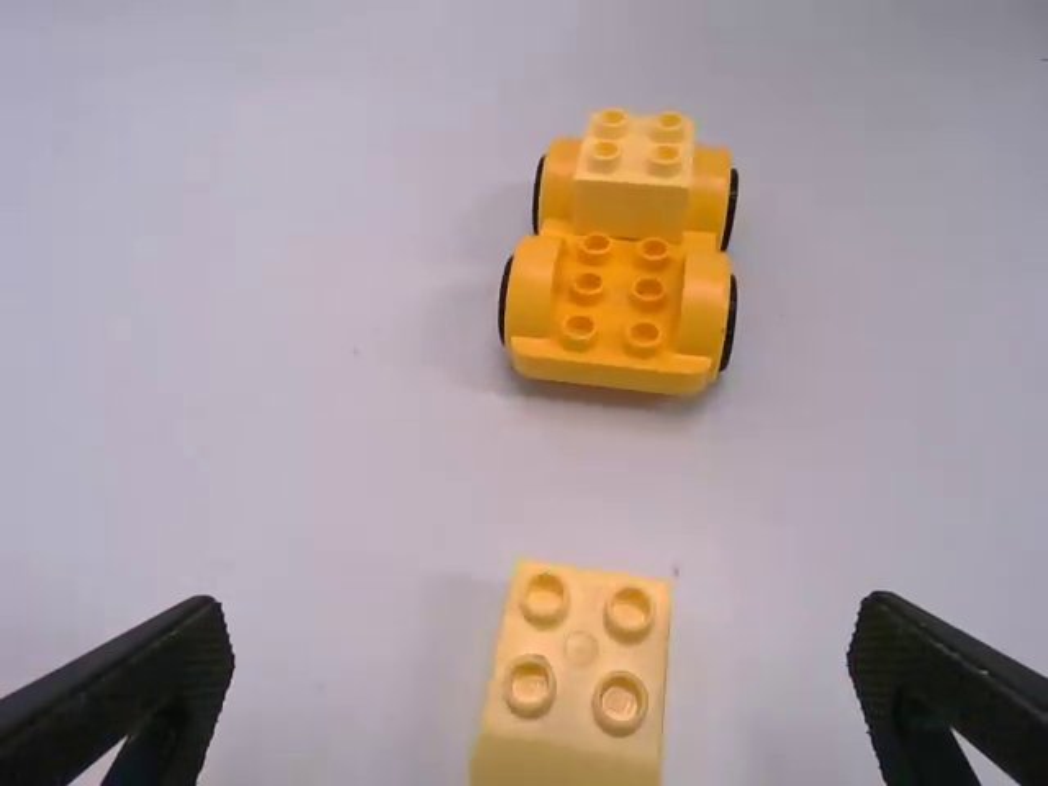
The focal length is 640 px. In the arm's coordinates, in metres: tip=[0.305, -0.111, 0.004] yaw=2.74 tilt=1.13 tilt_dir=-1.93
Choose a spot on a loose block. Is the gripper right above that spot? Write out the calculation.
Loose block: pixel (573, 758)
Spot straight below the gripper: (555, 678)
Offset right in the picture ~ 0.003 m
Offset up in the picture ~ -0.013 m
Picture right, in the arm's axes = (cos(yaw), sin(yaw)) = (cos(2.74), sin(2.74)) = (-0.920, 0.391)
Picture up, in the arm's axes = (-sin(yaw), cos(yaw)) = (-0.391, -0.920)
Move = offset right * picture right + offset up * picture up = 0.003 * (-0.920, 0.391) + (-0.013) * (-0.391, -0.920) = (0.002, 0.013) m
Goal = tip + move = (0.305, -0.111) + (0.002, 0.013) = (0.307, -0.098) m
Length of the move = sqrt(0.002**2 + 0.013**2) = 0.013 m
Lined up (within 0.02 m)? 0.013 < 0.02, so yes
